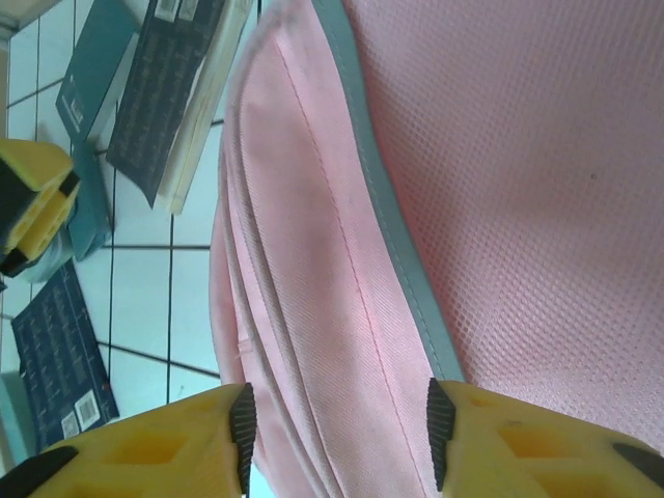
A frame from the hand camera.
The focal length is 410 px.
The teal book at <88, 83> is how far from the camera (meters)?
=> Roughly 0.422m from the viewpoint.
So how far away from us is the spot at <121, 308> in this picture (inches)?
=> The camera is 15.8in from the spot at <121, 308>.
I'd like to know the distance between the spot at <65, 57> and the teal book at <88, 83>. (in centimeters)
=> Approximately 10.5cm.
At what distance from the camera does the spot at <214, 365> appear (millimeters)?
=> It's 322mm away.
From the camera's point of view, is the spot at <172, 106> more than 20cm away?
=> yes
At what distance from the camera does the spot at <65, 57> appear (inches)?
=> About 19.0in from the camera.
